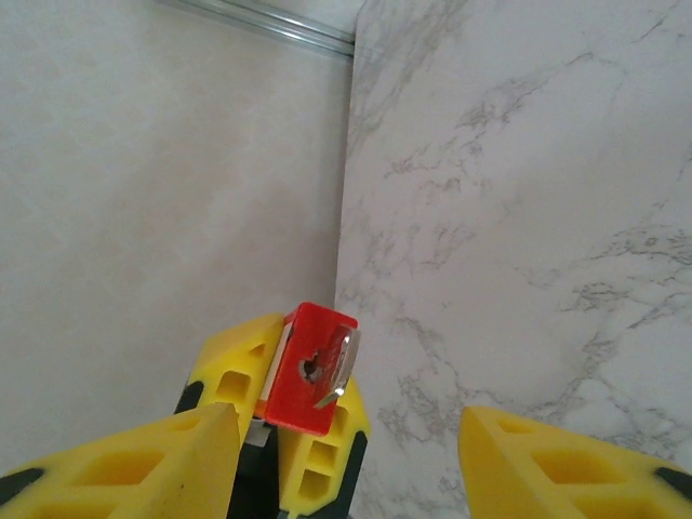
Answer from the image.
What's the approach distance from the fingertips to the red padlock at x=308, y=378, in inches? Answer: 1.4 in
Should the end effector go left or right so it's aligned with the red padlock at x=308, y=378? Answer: Left
